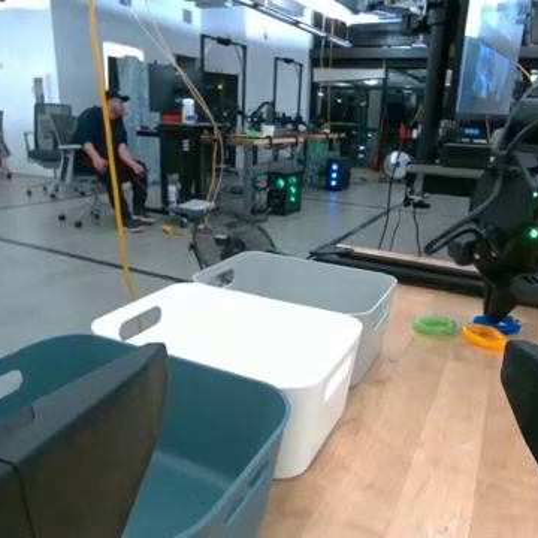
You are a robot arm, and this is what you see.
(1) Okay so which is closer to the fingers, the teal bin at (x=208, y=483) or the white bin at (x=280, y=342)?
[A] the white bin
[B] the teal bin
Solution: [B]
